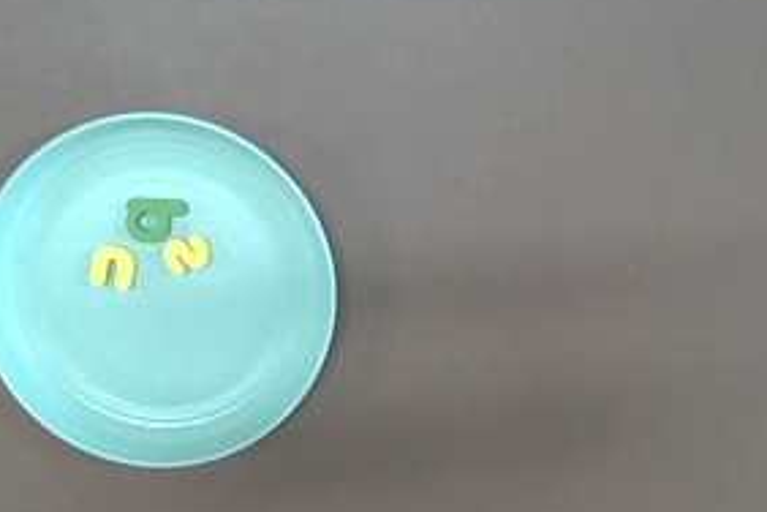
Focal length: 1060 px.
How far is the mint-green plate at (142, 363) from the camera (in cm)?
59.6
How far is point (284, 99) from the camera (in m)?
0.581
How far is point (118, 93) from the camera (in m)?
0.579
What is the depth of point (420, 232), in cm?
60.0
